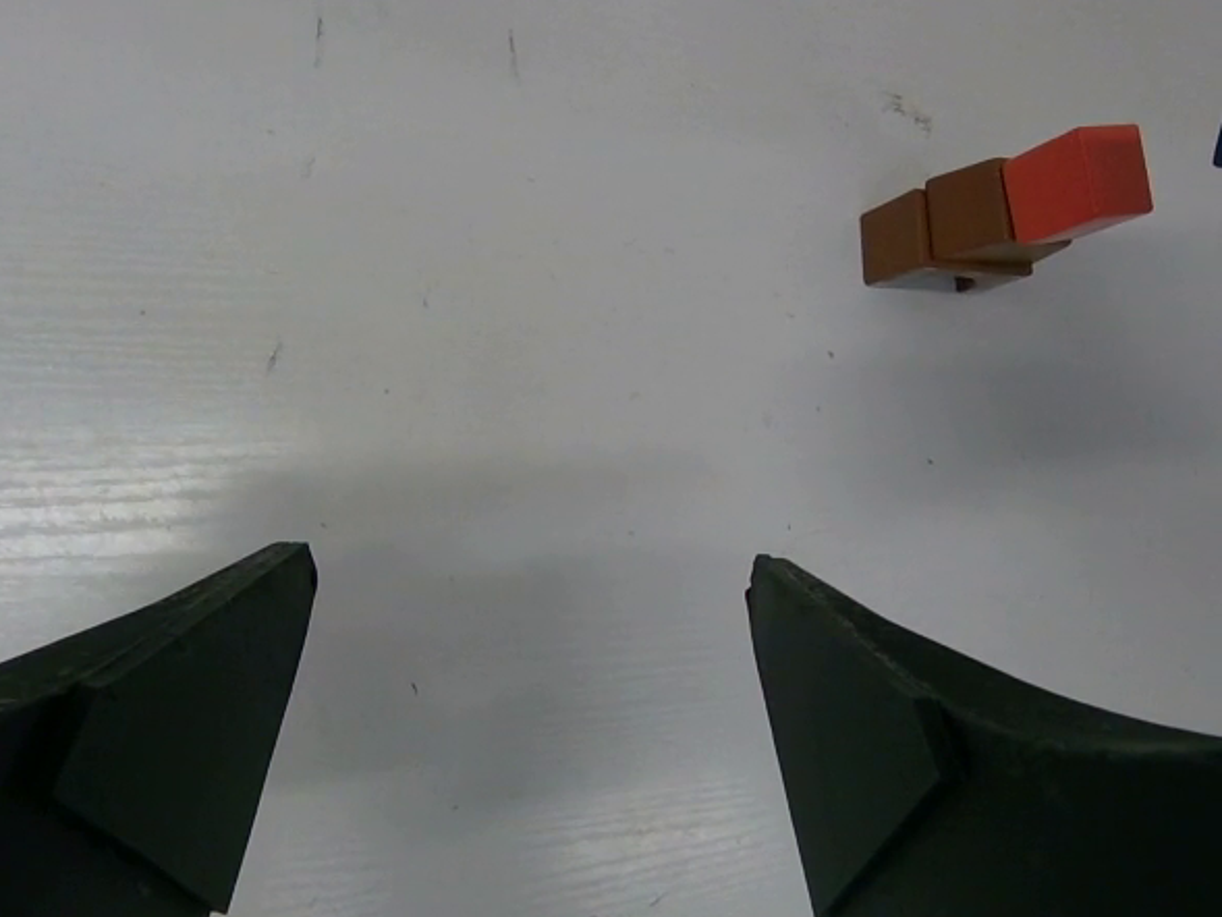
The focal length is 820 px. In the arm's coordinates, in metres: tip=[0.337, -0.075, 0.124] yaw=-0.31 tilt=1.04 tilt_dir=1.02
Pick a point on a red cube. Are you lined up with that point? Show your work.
Red cube: pixel (1079, 181)
Going straight down, the gripper lands at: (404, 568)
Gap right in the image ≈ 0.196 m
Gap up in the image ≈ 0.124 m
Image right, in the arm's axes = (cos(yaw), sin(yaw)) = (cos(-0.31), sin(-0.31)) = (0.952, -0.305)
Image up, in the arm's axes = (-sin(yaw), cos(yaw)) = (0.305, 0.952)
Move = gap right × image right + gap up × image up = 0.196 × (0.952, -0.305) + 0.124 × (0.305, 0.952) = (0.224, 0.058) m
Goal = tip + move = (0.337, -0.075) + (0.224, 0.058) = (0.561, -0.017) m
Distance to move = √(0.224² + 0.058²) = 0.231 m
Lined up (within 0.02 m)? 0.231 ≥ 0.02, so no
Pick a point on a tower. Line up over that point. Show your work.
Tower: pixel (976, 223)
Going straight down, the gripper lands at: (404, 568)
Gap right in the image ≈ 0.190 m
Gap up in the image ≈ 0.123 m
Image right, in the arm's axes = (cos(yaw), sin(yaw)) = (cos(-0.31), sin(-0.31)) = (0.952, -0.305)
Image up, in the arm's axes = (-sin(yaw), cos(yaw)) = (0.305, 0.952)
Move = gap right × image right + gap up × image up = 0.190 × (0.952, -0.305) + 0.123 × (0.305, 0.952) = (0.218, 0.059) m
Goal = tip + move = (0.337, -0.075) + (0.218, 0.059) = (0.555, -0.016) m
Distance to move = √(0.218² + 0.059²) = 0.226 m
Lined up before the move (within 0.02 m)? 0.226 ≥ 0.02, so no
